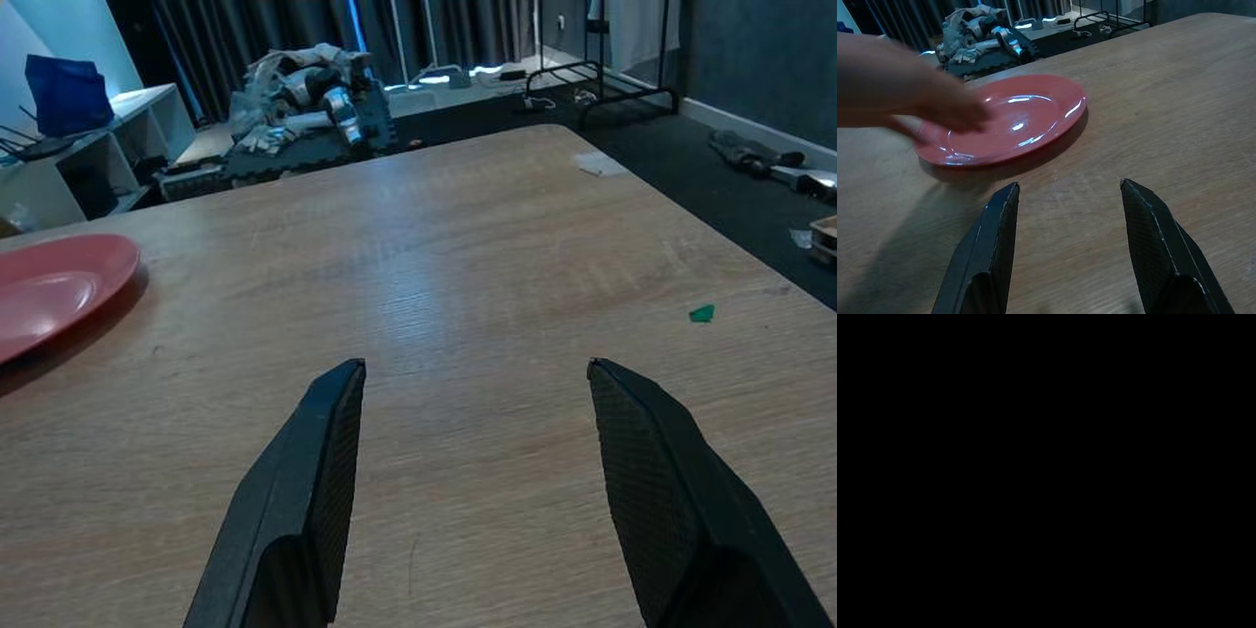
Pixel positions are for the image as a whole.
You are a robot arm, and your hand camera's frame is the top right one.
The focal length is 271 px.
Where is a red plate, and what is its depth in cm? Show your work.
Pixel: (1027, 127)
Opposite edges: (915, 149), (1085, 92)
Apparent size = sqrt((1085 - 915)^2 + (149 - 92)^2) = 179 px
Actual size: about 20.7 cm
Distance = focal length * actual size / apparent size = 271 * 20.7 / 179 = 31.3 cm
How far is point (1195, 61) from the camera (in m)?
0.383
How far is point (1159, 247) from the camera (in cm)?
7.2
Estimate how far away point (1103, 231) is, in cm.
18.5
